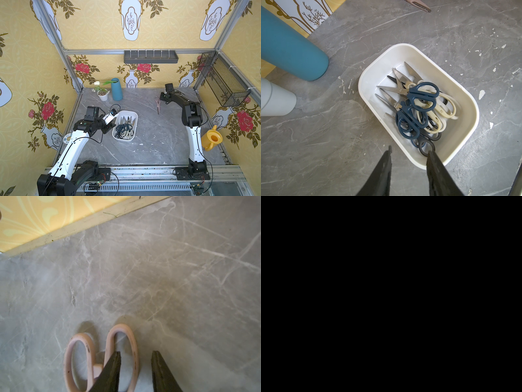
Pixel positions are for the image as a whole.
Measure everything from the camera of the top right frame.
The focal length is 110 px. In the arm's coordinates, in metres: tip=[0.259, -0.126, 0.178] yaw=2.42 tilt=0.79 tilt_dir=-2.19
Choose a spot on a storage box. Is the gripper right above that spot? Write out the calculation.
Storage box: pixel (470, 108)
Spot straight below the gripper: (415, 142)
Gap right in the image ~ 0.112 m
Gap up in the image ~ 0.062 m
Image right, in the arm's axes = (cos(yaw), sin(yaw)) = (cos(2.42), sin(2.42)) = (-0.751, 0.661)
Image up, in the arm's axes = (-sin(yaw), cos(yaw)) = (-0.661, -0.751)
Move = gap right * image right + gap up * image up = 0.112 * (-0.751, 0.661) + 0.062 * (-0.661, -0.751) = (-0.125, 0.027) m
Goal = tip + move = (0.259, -0.126) + (-0.125, 0.027) = (0.134, -0.099) m
Distance to move = sqrt((-0.125)**2 + 0.027**2) = 0.128 m
Lined up (within 0.02 m)? 0.128 >= 0.02, so no
